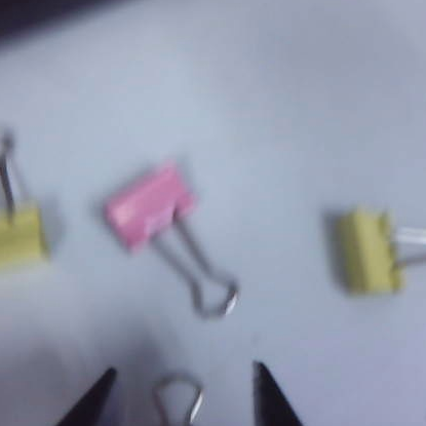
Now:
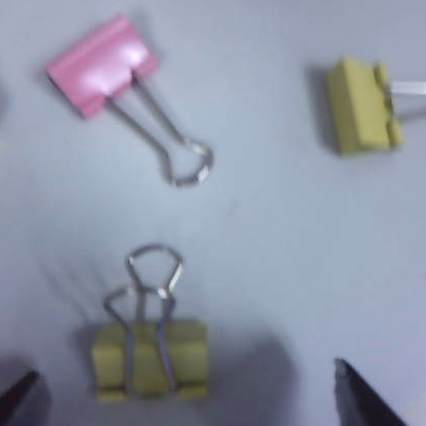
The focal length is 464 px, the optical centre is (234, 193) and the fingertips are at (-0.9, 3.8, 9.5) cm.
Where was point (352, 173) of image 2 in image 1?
[359, 312]
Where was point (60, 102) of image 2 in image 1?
[109, 235]
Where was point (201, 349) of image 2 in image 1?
out of view
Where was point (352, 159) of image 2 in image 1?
[360, 299]
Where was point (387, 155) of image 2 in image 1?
[391, 296]
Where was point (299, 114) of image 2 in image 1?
[314, 255]
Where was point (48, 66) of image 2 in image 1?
[106, 207]
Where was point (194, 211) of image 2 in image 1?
[218, 342]
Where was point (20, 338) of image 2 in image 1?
out of view
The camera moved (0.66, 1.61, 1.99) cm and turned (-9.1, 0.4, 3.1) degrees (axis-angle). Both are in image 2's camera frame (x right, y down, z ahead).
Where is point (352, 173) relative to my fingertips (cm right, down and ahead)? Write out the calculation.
Match in image 1: (359, 312)
Lens distortion: small
Without the rotation = (359, 312) rotated by (9.1, -0.4, -3.1) degrees = (356, 229)
Shift in y = 229 − 173 = 56 px
Pixels from centre = 229 − 193 = 36 px
Depth = (focal length × move down − pixels from centre × move ahead) / shift = (464 × 1.61 − 36 × 1.99) / 56 = (747.04 − 71.64) / 56 = 675.4 / 56 = 12.1 cm
Right of the camera = (x − centre x) × depth / focal length = (352 − 234) × 12.1 / 464 = 3.1 cm
Down from the camera = (y − centre y) × depth / focal length = (173 − 193) × 12.1 / 464 = -0.5 cm
From the fingertips = (right, down, depth) − fingertips = (3.1, -0.5, 12.1) − (-0.9, 3.8, 9.5) = (4.0, -4.3, 2.6) cm
Would closing now pinch that exact spot? no
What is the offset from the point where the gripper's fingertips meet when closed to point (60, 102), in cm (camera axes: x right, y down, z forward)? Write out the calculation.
Match in image 1: (109, 235)
Lens distortion: small
Without the rotation = (109, 235) rotated by (9.1, -0.4, -3.1) degrees = (106, 168)
Shift in y = 168 − 102 = 66 px
Pixels from centre = 168 − 193 = -25 px
Depth = (focal length × move down − pixels from centre × move ahead) / shift = (464 × 1.61 − (-25) × 1.99) / 66 = (747.04 − (-49.75)) / 66 = 796.79 / 66 = 12.1 cm
Right of the camera = (x − centre x) × depth / focal length = (60 − 234) × 12.1 / 464 = -4.5 cm
Down from the camera = (y − centre y) × depth / focal length = (102 − 193) × 12.1 / 464 = -2.4 cm
From the fingertips = (right, down, depth) − fingertips = (-4.5, -2.4, 12.1) − (-0.9, 3.8, 9.5) = (-3.6, -6.2, 2.6) cm
Would closing now pinch that exact spot? no
